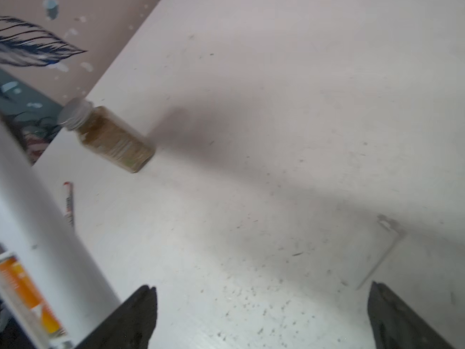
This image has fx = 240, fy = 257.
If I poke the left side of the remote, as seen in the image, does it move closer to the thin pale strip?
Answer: Yes
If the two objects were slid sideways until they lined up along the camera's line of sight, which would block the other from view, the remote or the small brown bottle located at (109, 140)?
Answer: The remote
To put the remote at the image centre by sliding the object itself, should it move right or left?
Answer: Right
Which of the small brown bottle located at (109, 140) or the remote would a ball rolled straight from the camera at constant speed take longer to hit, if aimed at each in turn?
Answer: The small brown bottle
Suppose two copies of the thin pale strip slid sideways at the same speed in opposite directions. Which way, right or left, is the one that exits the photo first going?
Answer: Right
